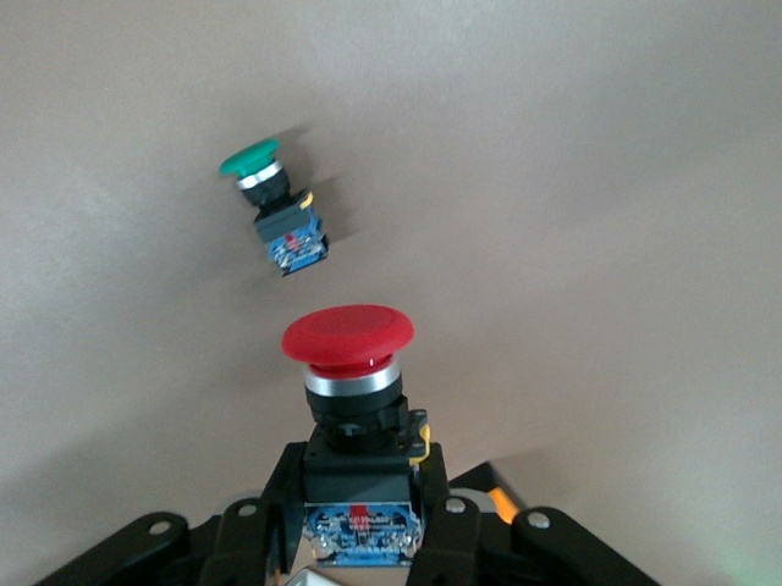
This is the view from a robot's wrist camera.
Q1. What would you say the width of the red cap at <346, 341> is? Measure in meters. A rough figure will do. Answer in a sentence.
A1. The breadth of the red cap at <346, 341> is about 0.04 m.

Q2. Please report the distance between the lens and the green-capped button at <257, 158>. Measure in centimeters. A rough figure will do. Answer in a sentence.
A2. From where the picture was taken, the green-capped button at <257, 158> is about 27 cm away.

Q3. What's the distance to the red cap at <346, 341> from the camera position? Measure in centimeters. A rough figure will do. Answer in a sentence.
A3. The camera is separated from the red cap at <346, 341> by 14 cm.

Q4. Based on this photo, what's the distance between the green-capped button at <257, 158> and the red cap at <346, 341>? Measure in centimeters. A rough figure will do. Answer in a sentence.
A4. The 3D distance between the green-capped button at <257, 158> and the red cap at <346, 341> comes to 18 cm.

